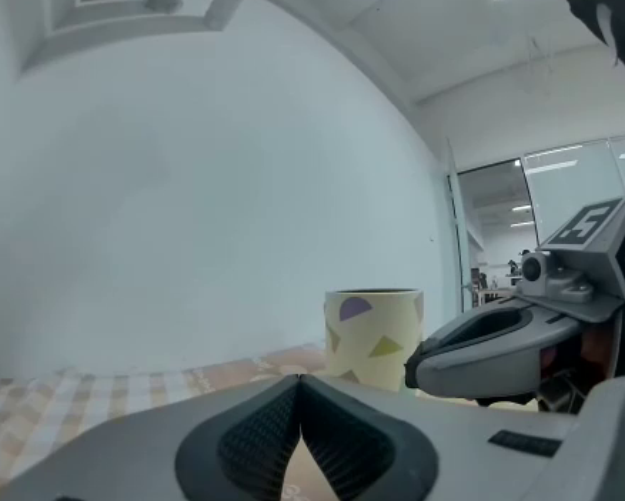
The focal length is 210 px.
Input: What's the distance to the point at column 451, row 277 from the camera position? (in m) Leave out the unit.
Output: 2.054
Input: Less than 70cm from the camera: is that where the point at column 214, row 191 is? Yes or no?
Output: Yes.
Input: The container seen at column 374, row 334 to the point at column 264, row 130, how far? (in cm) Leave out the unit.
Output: 68.0
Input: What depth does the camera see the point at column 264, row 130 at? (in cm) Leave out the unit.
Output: 65.4
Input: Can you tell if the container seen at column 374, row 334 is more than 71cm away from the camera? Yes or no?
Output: No.
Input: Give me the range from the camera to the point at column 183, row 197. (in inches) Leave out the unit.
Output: 18.2
